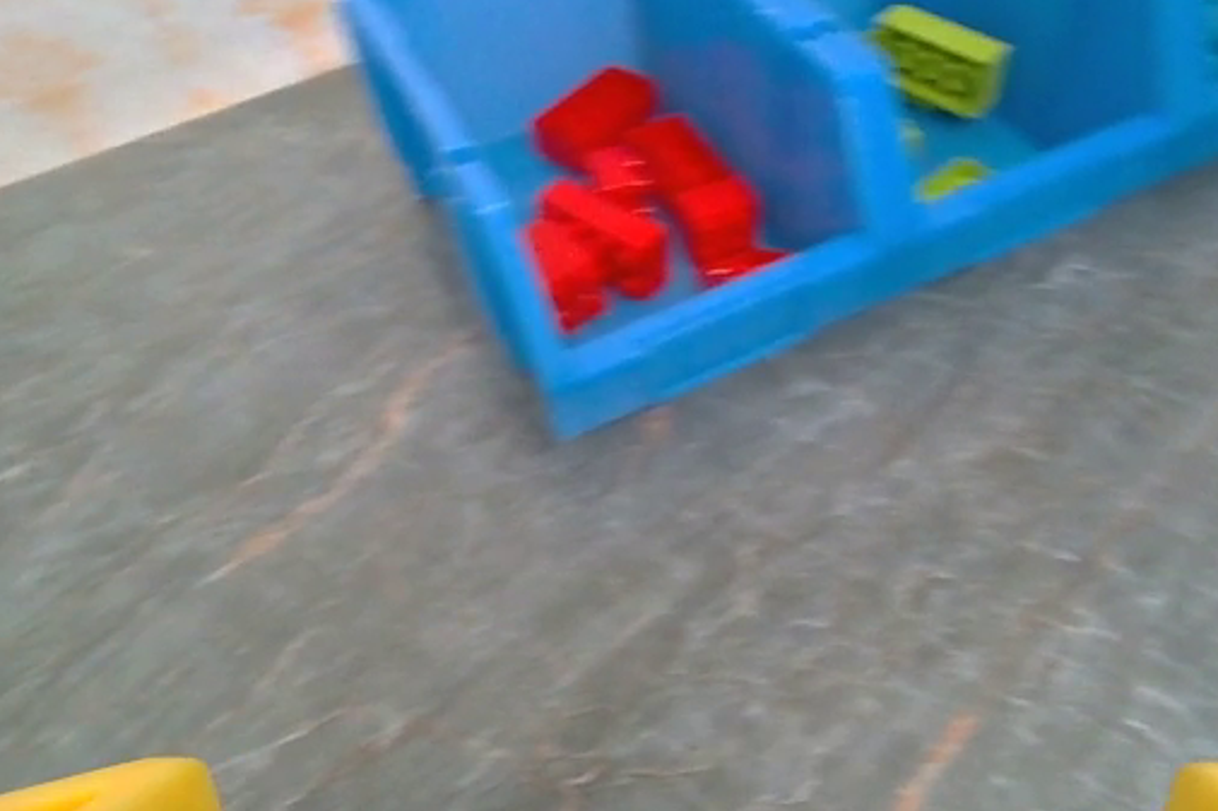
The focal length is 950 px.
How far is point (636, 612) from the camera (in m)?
0.347
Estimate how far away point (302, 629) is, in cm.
35.1
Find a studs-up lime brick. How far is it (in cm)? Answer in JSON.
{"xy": [947, 63], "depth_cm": 46.7}
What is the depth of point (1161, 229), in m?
0.448
